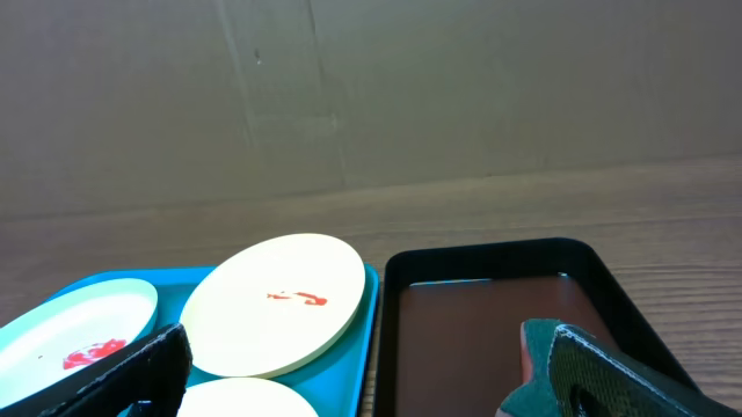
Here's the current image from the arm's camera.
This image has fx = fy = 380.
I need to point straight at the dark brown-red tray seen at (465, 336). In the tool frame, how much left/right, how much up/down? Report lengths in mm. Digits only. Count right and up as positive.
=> (81, -159)
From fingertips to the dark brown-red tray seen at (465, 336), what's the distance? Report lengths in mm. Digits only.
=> 247
